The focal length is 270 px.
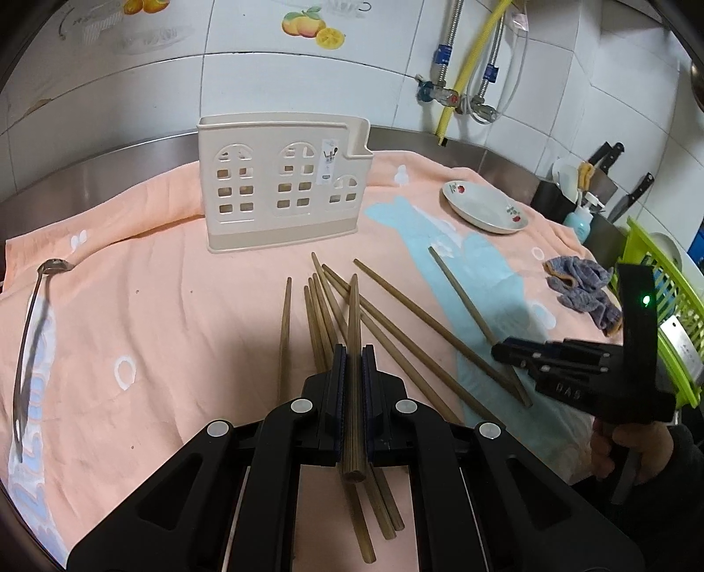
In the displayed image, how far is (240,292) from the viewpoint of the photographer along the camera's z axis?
240 millimetres

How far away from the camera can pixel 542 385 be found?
14.6cm

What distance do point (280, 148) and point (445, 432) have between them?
0.828 feet

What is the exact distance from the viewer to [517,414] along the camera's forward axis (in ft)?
0.629

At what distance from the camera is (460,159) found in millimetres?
551

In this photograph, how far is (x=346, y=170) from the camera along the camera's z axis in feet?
0.919

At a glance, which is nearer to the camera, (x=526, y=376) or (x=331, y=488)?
(x=331, y=488)

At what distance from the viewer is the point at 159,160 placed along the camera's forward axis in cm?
25.1

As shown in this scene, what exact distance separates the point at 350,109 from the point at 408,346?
374mm

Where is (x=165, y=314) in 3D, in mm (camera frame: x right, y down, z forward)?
(-169, 27, 199)

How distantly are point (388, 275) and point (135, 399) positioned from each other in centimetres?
27.5

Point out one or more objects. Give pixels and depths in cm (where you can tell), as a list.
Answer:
- peach towel [154,308]: 19.9 cm
- loose chopsticks [396,335]: 23.7 cm
- crumpled grey rag [585,295]: 31.9 cm
- single wooden chopstick [354,361]
- metal spoon [23,340]
- beige utensil holder [282,185]: 25.6 cm

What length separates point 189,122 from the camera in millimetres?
263

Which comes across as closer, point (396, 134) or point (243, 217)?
point (243, 217)

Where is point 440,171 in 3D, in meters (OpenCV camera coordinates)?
(0.176, -0.232, 0.502)

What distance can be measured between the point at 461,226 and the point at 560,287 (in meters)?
0.201

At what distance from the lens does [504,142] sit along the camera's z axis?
54.3 cm

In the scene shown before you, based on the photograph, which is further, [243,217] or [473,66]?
[473,66]
